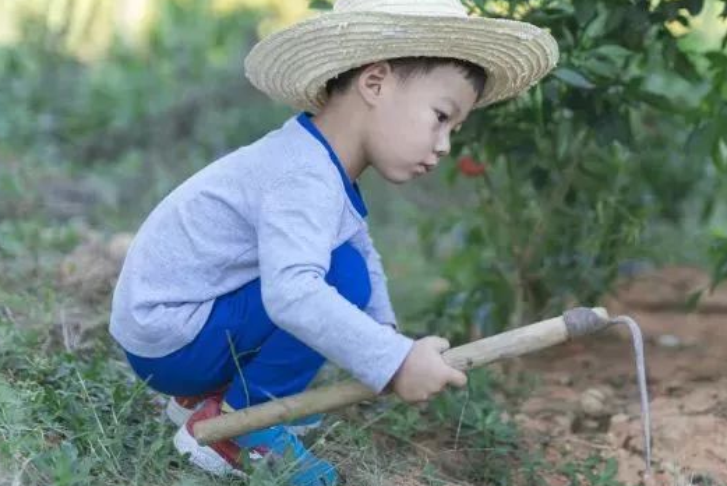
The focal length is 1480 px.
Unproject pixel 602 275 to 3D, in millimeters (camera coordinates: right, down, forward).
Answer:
(696, 96, 4310)

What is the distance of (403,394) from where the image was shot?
2.74m

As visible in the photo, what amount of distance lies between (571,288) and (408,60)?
1497 mm

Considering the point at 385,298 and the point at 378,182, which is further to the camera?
the point at 378,182

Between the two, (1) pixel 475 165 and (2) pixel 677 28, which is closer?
(1) pixel 475 165

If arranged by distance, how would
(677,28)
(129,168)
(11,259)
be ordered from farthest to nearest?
(677,28), (129,168), (11,259)

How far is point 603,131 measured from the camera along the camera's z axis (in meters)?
3.85

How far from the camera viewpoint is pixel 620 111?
3.86 metres

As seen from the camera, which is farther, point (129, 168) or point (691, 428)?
point (129, 168)

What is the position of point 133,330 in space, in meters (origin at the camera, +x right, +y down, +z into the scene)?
(-0.47, 0.18, 3.05)

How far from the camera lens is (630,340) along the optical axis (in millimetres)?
4758

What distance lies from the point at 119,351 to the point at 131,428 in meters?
0.53

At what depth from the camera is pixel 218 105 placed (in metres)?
7.21

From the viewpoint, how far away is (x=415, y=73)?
301 centimetres

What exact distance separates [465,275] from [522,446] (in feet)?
3.06

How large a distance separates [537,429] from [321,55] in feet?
4.27

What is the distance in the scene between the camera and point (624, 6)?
374 centimetres

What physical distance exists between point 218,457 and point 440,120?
81cm

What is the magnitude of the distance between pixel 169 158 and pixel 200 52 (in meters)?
1.39

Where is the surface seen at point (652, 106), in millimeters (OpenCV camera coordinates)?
(775, -364, 3936)

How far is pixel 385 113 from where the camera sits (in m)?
2.98

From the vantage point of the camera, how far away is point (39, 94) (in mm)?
7328

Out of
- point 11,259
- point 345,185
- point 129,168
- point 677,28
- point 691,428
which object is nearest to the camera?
point 345,185
